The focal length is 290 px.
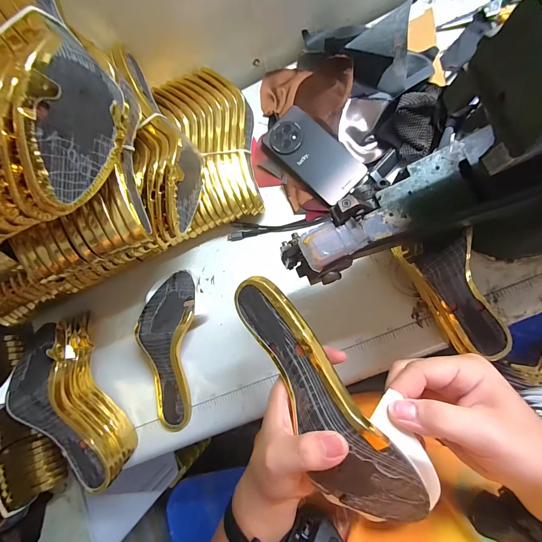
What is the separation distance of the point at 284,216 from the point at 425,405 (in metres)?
0.340

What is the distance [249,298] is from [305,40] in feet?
1.559

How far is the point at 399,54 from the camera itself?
1.393 ft

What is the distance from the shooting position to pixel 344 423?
0.194 m

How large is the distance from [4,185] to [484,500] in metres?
0.482

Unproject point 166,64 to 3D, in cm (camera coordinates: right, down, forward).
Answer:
(-15.7, -30.7, 45.9)

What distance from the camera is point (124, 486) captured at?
63.3 cm

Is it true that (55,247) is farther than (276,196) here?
No

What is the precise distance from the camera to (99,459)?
37.7 cm

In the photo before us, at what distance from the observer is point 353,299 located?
17.25 inches

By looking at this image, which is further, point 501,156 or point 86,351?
point 86,351

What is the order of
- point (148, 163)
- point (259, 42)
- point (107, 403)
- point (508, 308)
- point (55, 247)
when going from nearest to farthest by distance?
1. point (55, 247)
2. point (148, 163)
3. point (508, 308)
4. point (107, 403)
5. point (259, 42)

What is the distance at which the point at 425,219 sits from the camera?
27.2 cm

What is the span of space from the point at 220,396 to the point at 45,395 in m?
0.231

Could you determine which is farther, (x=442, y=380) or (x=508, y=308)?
(x=508, y=308)

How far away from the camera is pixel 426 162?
266 mm

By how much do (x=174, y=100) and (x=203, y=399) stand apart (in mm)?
455

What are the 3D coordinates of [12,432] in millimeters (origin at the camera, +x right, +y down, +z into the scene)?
(-454, 287, 484)

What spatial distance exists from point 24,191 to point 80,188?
1.44 inches

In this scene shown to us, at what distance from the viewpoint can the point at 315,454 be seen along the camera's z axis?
7.49 inches

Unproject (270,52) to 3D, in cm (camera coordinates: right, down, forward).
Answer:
(0.0, -36.2, 51.2)

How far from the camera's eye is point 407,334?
41.2 centimetres

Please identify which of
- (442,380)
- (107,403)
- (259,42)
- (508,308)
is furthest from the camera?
(259,42)
